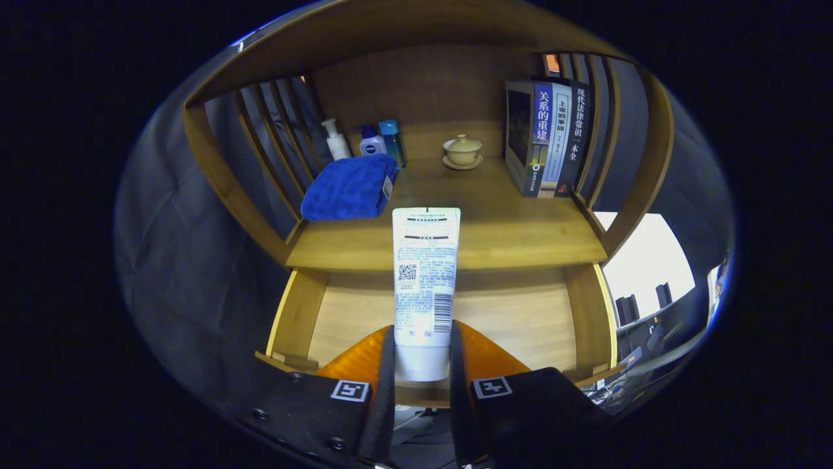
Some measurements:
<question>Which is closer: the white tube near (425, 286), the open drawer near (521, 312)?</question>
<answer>The white tube.</answer>
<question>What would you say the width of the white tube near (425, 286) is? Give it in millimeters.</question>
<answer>34 millimeters.</answer>
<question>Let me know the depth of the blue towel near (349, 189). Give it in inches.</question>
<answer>13.9 inches.</answer>
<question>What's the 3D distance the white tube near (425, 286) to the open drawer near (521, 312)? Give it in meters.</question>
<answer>0.288 meters.</answer>
